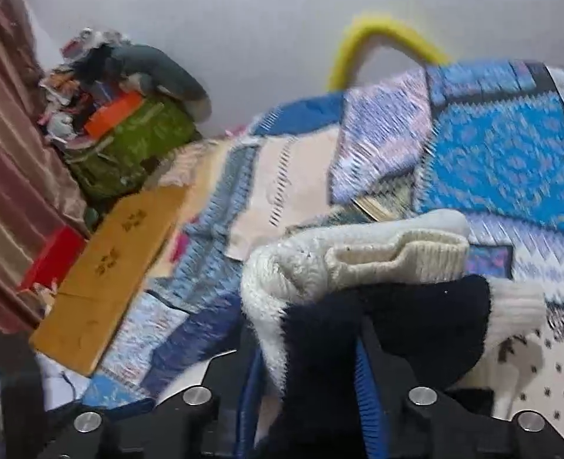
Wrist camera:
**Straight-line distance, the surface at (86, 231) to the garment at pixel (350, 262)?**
184.0 cm

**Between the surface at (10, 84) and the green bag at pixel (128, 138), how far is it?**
89.2 cm

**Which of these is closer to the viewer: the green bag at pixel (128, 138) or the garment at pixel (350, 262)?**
the garment

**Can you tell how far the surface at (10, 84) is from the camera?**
142.8 cm

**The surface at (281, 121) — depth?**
76.2 cm

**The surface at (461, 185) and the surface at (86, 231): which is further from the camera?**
the surface at (86, 231)

